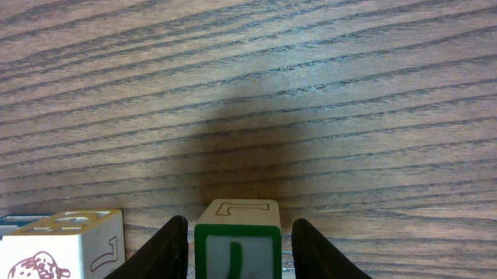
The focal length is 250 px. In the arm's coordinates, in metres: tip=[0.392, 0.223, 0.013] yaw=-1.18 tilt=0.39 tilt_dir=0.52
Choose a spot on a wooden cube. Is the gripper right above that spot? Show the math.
Wooden cube: at (238, 227)
Going straight down, the gripper lands at: (245, 230)
Error right in the image ≈ -0.002 m
Error up in the image ≈ 0.009 m
Image right, in the arm's axes = (cos(yaw), sin(yaw)) = (cos(-1.18), sin(-1.18)) = (0.381, -0.925)
Image up, in the arm's axes = (-sin(yaw), cos(yaw)) = (0.925, 0.381)
Move = error right * image right + error up * image up = -0.002 * (0.381, -0.925) + 0.009 * (0.925, 0.381) = (0.008, 0.005) m
Target = tip + move = (0.392, 0.223) + (0.008, 0.005) = (0.400, 0.228) m
Length of the move = sqrt(0.008^2 + 0.005^2) = 0.009 m
Lined up (within 0.02 m)? 0.009 < 0.02, so yes
